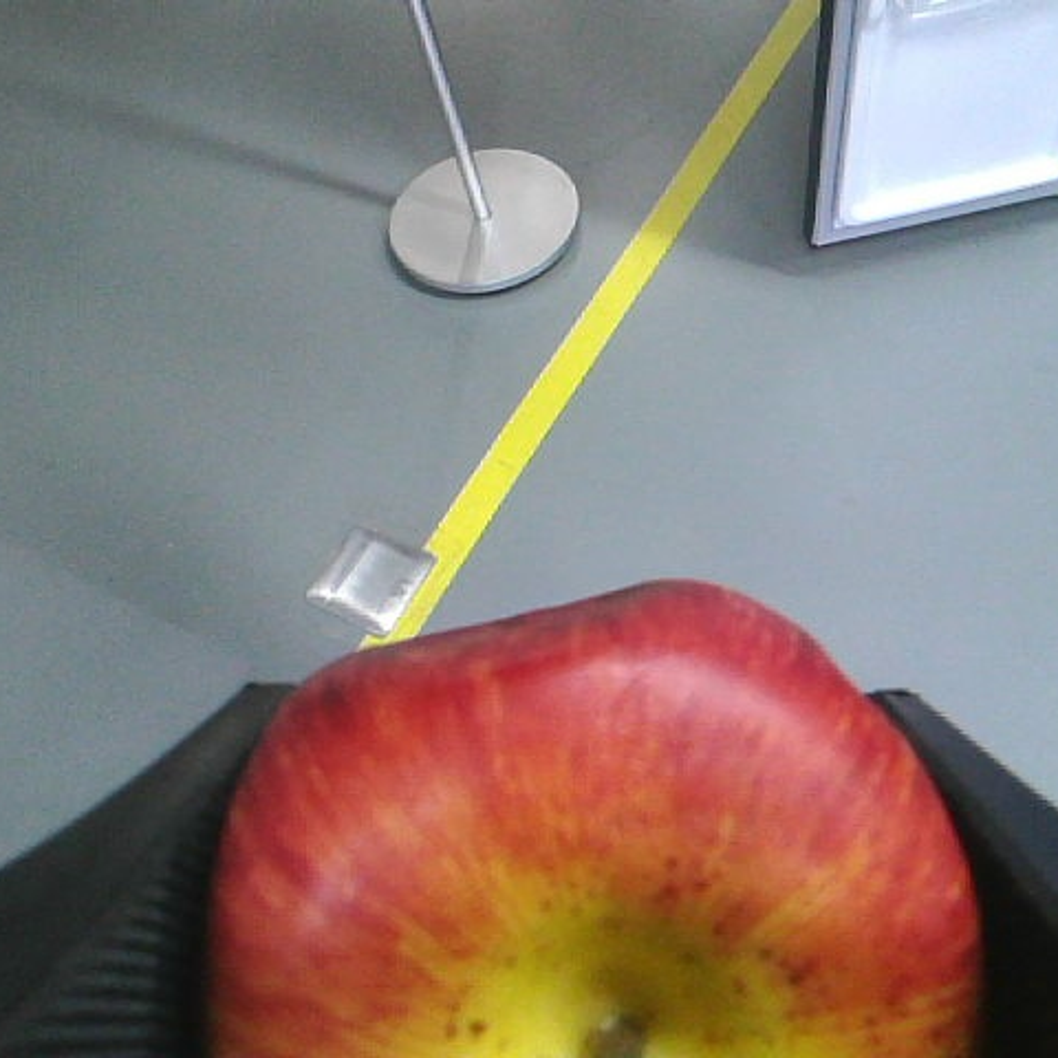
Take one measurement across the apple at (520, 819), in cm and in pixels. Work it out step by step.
Physical span ≈ 6.2 cm
Edge pixels: (228, 819), (948, 819)
Span in the image = 948 - 228 = 720 px
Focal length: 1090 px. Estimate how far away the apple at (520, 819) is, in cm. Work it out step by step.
Distance = focal length × physical span / span in the image = 1090 × 6.2 / 720 = 9.4 cm
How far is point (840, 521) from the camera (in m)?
1.255
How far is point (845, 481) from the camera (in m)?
1.283
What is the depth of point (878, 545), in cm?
123.3
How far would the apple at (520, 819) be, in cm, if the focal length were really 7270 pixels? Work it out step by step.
Distance = focal length × physical span / span in the image = 7270 × 6.2 / 720 = 62.6 cm
